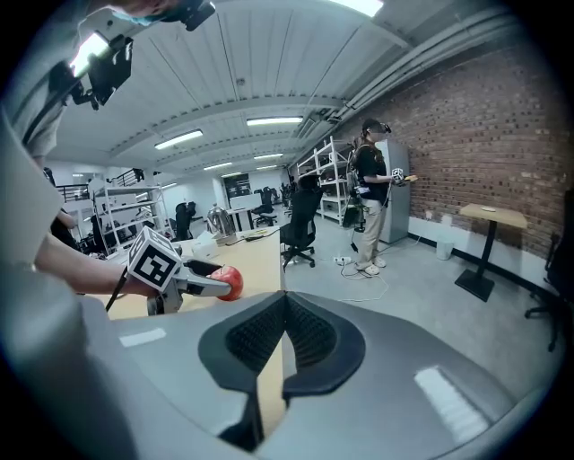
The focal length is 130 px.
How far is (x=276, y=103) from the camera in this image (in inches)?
81.96

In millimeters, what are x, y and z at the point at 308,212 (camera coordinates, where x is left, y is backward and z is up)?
(-222, -1468, 135)

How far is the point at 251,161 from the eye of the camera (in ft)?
15.056

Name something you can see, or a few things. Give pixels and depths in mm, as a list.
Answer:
- apple (236, 282): 276 mm

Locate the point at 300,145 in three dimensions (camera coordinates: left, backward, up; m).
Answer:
(-0.460, -4.700, 2.979)

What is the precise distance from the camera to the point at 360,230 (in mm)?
2500

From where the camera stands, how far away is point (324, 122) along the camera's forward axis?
2887 mm

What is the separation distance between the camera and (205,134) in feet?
9.419

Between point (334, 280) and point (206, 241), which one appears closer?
point (206, 241)

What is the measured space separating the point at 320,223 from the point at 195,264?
3353mm

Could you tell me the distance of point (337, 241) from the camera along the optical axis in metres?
2.288

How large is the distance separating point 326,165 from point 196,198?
4503 millimetres

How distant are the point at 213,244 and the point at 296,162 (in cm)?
510.3

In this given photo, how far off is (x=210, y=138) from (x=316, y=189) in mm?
3719

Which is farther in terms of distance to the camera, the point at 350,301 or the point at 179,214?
the point at 179,214

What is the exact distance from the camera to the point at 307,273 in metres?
1.580

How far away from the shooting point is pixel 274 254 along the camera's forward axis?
0.523 m

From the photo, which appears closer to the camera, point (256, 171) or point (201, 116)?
point (201, 116)
